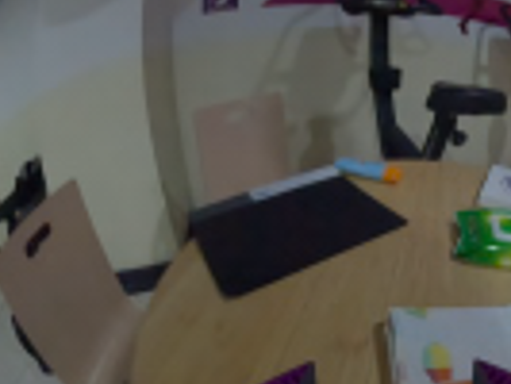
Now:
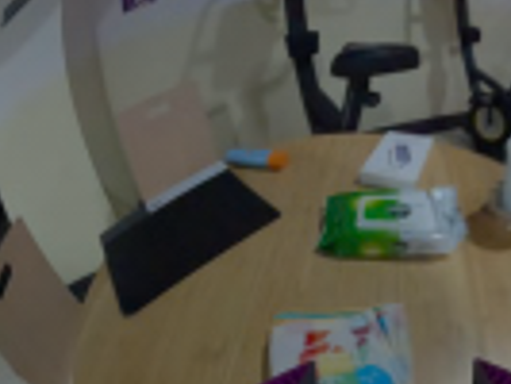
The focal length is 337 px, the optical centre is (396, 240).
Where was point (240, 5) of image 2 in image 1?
[321, 31]
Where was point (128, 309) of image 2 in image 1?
[230, 291]
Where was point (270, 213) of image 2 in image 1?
[397, 219]
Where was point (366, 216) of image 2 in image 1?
[502, 230]
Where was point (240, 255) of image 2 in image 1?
[371, 252]
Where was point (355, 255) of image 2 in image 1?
[492, 264]
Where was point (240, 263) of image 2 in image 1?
[372, 259]
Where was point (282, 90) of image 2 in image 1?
[353, 123]
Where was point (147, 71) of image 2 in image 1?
[220, 78]
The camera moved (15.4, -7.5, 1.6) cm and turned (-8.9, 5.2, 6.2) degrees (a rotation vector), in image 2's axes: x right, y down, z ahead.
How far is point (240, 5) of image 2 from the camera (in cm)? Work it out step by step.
Same point in image 1: (321, 31)
Lens distortion: too large to triangulate
Estimated depth ≈ 133.5 cm
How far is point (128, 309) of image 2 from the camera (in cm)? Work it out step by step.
Same point in image 1: (230, 291)
Lens distortion: too large to triangulate
Estimated depth ≈ 37.3 cm
